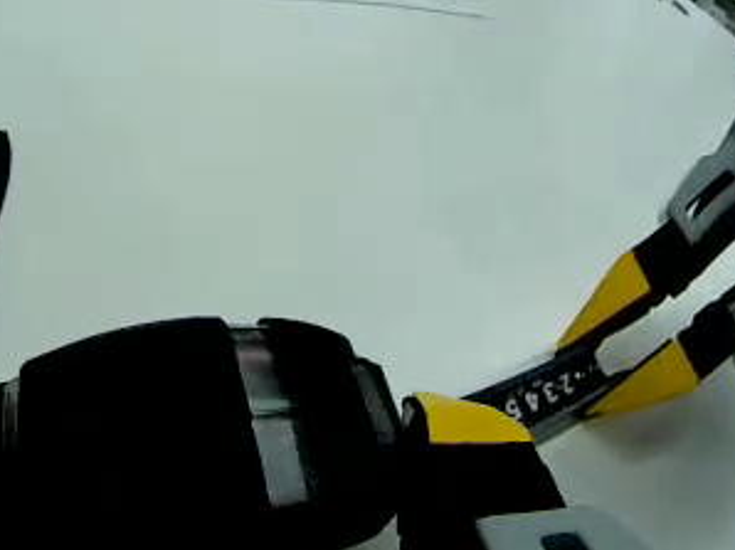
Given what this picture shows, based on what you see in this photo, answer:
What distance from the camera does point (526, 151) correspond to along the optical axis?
329 millimetres

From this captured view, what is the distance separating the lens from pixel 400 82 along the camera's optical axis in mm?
334

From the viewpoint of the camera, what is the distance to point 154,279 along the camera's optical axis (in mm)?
186

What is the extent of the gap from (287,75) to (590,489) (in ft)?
0.915

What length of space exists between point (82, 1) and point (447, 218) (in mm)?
292

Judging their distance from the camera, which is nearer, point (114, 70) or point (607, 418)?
point (607, 418)

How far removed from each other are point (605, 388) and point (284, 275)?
145mm

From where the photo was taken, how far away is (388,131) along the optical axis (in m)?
0.292

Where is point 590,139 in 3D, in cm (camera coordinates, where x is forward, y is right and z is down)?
(37.5, 18.1, -9.3)

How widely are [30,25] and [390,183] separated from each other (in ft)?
0.832

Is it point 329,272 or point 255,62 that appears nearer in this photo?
point 329,272

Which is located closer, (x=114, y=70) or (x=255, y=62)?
(x=114, y=70)

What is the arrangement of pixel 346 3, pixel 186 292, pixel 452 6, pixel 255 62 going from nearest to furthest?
pixel 186 292
pixel 255 62
pixel 346 3
pixel 452 6

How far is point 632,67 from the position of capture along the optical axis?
553mm

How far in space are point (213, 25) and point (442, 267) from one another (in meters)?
0.227

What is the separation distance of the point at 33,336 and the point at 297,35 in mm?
274

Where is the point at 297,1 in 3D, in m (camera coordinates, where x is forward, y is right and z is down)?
(0.376, -0.048, -0.219)

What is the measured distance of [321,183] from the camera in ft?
0.813

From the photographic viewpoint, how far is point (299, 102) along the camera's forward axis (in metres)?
0.284

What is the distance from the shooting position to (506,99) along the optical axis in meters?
0.368

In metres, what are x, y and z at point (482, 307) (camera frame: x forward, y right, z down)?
(0.232, 0.052, 0.016)

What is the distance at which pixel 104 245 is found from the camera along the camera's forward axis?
187 mm

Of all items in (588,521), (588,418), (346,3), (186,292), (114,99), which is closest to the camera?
(588,521)
